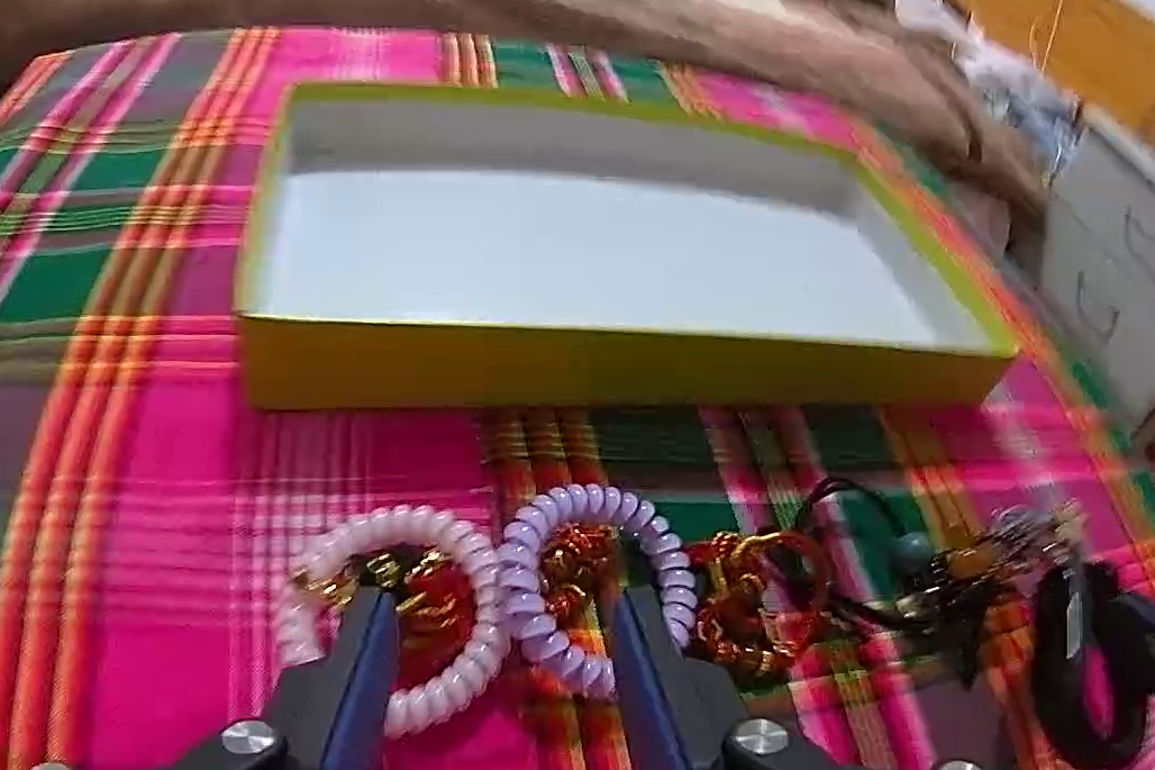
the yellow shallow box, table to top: 3.3 cm
